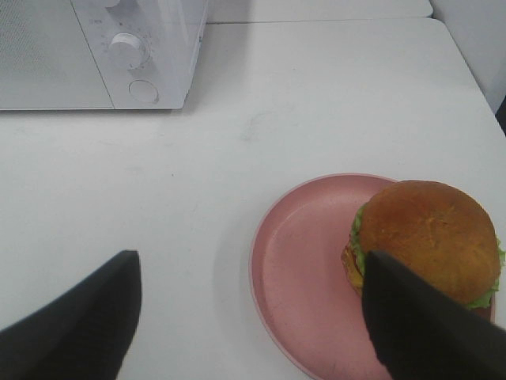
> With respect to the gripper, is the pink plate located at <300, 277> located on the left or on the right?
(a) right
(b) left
a
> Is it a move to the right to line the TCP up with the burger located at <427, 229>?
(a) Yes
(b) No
a
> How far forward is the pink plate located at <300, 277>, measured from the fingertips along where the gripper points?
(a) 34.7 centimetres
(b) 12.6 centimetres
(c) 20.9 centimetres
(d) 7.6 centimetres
c
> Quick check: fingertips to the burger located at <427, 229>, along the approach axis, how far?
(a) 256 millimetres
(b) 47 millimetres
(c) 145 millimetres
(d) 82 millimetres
c
